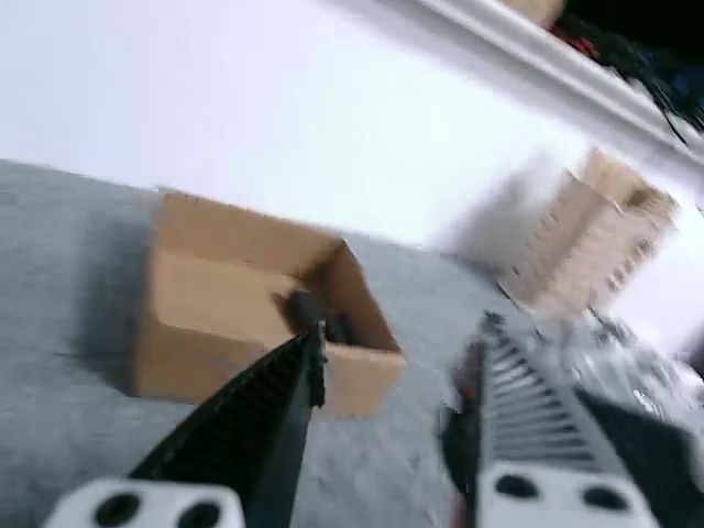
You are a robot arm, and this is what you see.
how far away is pixel <458, 468> from the camera in this shot
Measure in centimeters. A rough figure will do. Format: JSON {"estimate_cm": 13}
Compared with pixel <338, 348>, is pixel <43, 389> farther from the camera? Format: JSON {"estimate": false}
Check whether the distance from the camera to pixel <421, 130> is below 33cm. Format: JSON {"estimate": false}
Estimate the camera's range to pixel <23, 157>. Measure in centimeters. A rough figure will do. Format: JSON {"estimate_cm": 40}
Has pixel <165, 510> got more than 4cm of space between it and the camera? Format: JSON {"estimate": true}
